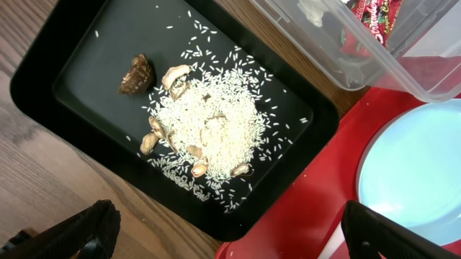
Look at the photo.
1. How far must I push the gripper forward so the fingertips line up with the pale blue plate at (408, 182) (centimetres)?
15.9
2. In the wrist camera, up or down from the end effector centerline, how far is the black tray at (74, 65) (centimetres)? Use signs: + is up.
+2.6
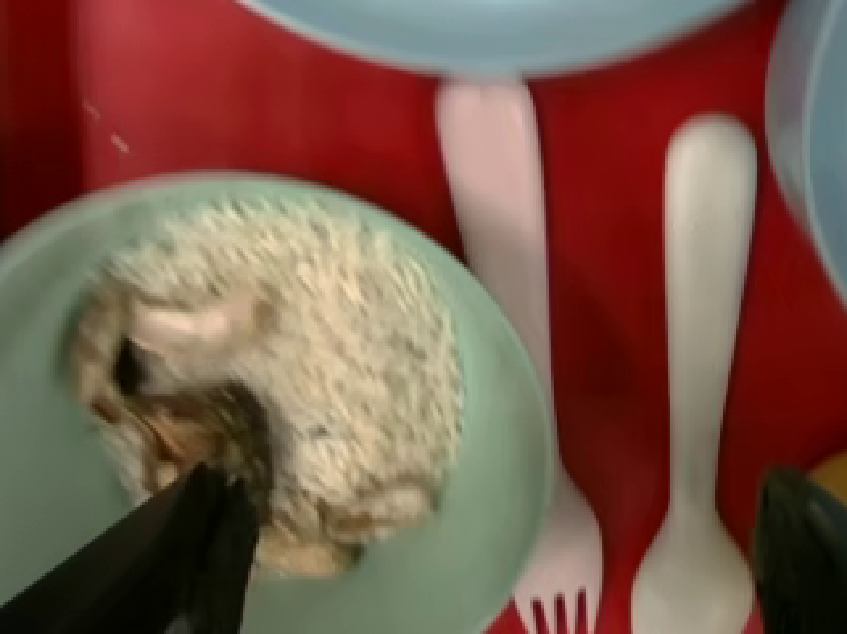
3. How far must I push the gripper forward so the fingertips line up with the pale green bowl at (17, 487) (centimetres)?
6.2
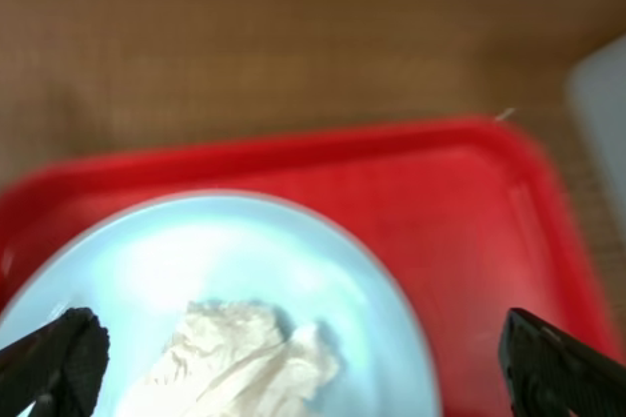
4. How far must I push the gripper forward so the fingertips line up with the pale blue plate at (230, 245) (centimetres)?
10.1
